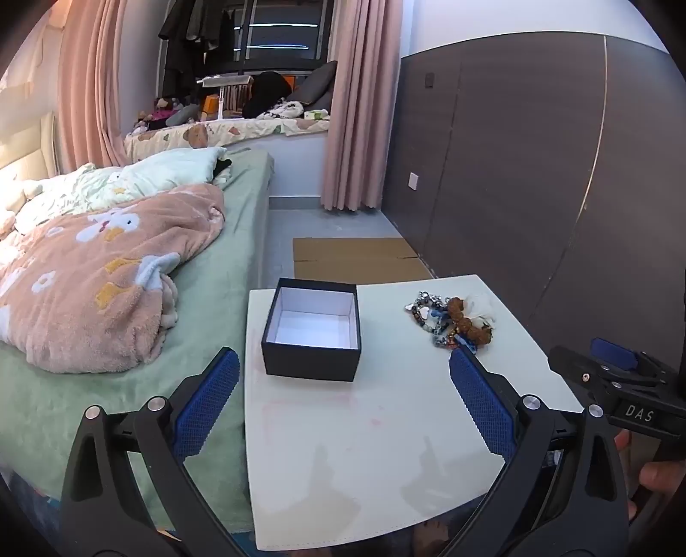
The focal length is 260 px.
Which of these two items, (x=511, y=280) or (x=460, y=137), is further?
(x=460, y=137)

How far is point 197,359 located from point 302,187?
1.687 m

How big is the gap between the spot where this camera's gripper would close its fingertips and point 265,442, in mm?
178

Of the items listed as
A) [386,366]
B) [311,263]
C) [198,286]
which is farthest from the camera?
[311,263]

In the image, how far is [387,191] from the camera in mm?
1818

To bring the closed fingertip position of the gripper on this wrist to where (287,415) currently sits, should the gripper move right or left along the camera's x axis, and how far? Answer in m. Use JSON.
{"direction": "left", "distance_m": 0.060}

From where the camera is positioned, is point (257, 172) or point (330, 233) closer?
point (257, 172)

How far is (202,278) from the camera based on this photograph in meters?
0.427

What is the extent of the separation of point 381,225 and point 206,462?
1.711 metres

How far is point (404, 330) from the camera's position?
0.377m

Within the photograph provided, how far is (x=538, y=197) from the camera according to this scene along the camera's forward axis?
2.098ft

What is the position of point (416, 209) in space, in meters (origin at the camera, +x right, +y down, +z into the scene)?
(0.423, -0.378, 1.448)

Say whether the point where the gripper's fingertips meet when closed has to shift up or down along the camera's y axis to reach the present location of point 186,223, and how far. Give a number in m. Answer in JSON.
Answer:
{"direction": "up", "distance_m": 0.148}

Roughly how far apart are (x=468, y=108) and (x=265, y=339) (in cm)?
118.6

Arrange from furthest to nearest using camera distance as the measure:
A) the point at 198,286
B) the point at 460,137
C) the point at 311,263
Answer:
the point at 311,263 → the point at 460,137 → the point at 198,286

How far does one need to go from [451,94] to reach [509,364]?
1.222 metres

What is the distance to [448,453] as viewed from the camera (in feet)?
0.720

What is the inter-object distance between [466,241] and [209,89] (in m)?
1.956

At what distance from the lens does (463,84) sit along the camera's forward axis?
86.7 centimetres

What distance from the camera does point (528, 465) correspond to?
39 mm

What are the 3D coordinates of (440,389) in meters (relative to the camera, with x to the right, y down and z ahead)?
(0.122, 0.144, 0.292)

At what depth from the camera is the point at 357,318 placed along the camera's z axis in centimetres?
31.1

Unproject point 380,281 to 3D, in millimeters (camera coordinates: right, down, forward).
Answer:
(175, 30, 1242)

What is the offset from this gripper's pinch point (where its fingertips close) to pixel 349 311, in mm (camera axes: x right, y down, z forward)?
(9, 18, 249)

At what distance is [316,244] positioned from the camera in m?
1.476

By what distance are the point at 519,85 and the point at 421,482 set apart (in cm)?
110.5

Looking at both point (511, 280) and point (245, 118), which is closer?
point (511, 280)
